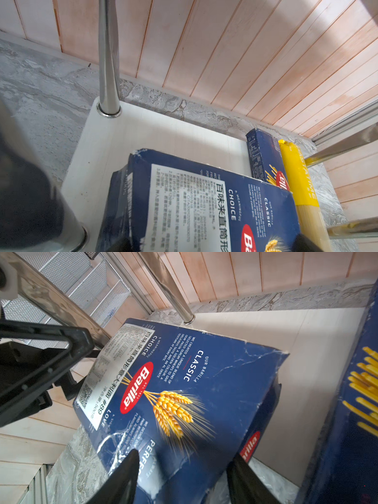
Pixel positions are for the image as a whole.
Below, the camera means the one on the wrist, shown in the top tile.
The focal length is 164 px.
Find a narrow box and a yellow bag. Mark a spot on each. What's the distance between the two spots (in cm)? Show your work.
Narrow box: at (261, 156), depth ≈ 32.1 cm
Yellow bag: at (299, 177), depth ≈ 37.2 cm
Difference in the image plane ≈ 11.1 cm
Depth difference = 37.2 - 32.1 = 5.1 cm
Straight-line distance = sqrt(difference in the image plane^2 + depth difference^2) = sqrt(11.1^2 + 5.1^2) = 12.2 cm
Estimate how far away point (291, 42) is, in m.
0.380
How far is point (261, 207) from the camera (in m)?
0.169
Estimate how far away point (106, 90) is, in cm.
19.7
